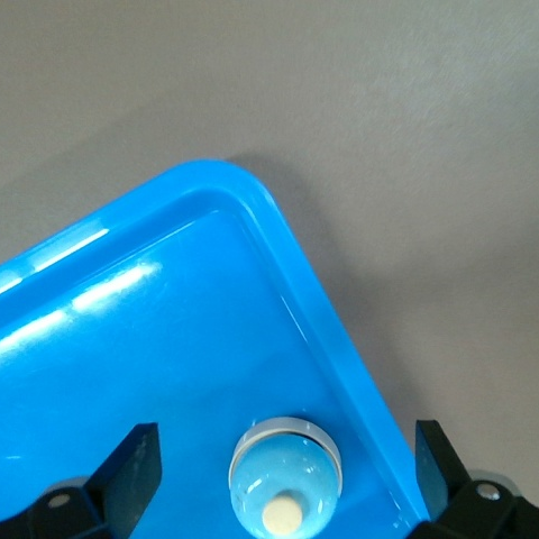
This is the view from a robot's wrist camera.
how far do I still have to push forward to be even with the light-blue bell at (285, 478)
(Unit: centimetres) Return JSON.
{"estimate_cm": 5.5}
